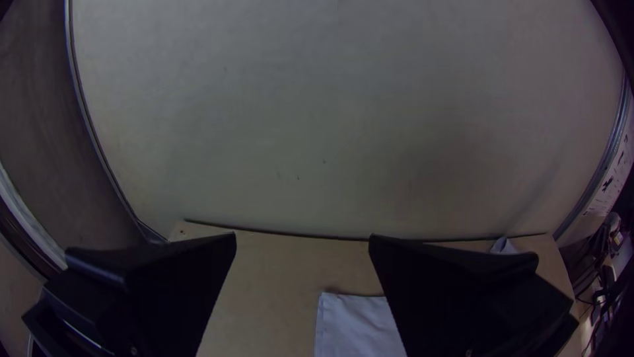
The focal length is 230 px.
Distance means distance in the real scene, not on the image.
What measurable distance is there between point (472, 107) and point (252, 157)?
0.36 m

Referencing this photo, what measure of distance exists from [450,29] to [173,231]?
1.941 feet

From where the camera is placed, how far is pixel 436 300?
0.177 ft

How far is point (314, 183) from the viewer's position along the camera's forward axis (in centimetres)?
38.2

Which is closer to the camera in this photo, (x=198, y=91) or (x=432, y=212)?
(x=198, y=91)

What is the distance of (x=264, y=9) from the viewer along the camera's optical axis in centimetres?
21.3

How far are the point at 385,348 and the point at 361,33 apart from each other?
455 millimetres

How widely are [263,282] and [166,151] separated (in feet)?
0.93

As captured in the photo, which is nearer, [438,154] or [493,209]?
[438,154]

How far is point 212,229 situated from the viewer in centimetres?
43.0

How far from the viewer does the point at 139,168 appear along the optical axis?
374 mm

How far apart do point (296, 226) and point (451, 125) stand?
1.126 ft

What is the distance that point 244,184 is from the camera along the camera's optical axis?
39.0 cm

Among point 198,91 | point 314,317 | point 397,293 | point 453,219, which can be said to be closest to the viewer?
point 397,293

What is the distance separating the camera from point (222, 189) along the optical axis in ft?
1.31

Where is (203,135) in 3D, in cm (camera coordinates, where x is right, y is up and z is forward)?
(-15.5, 7.1, 32.9)

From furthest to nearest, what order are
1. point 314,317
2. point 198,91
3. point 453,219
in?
point 453,219 > point 314,317 > point 198,91

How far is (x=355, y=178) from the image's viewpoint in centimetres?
36.9

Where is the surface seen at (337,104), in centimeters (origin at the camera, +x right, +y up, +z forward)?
(4.7, 10.3, 29.1)

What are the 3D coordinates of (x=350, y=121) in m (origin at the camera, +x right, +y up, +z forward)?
(0.066, 0.083, 0.307)

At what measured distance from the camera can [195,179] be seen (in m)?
0.39

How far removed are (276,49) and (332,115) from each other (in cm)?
11.7

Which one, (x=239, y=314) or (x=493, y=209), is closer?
(x=239, y=314)
